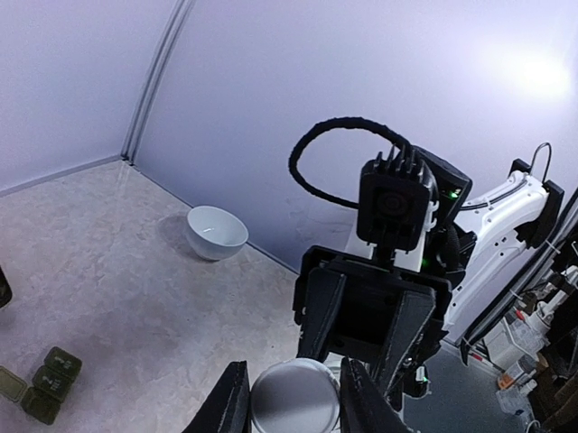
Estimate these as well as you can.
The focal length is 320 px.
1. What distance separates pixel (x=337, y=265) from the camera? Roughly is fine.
19 cm.
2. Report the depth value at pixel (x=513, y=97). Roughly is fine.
51 cm.
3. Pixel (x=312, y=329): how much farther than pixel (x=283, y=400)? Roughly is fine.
7 cm.
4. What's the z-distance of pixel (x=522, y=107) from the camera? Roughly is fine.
51 cm.
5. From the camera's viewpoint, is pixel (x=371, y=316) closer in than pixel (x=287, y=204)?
Yes.
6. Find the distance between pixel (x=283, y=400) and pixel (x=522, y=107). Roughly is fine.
70 cm.
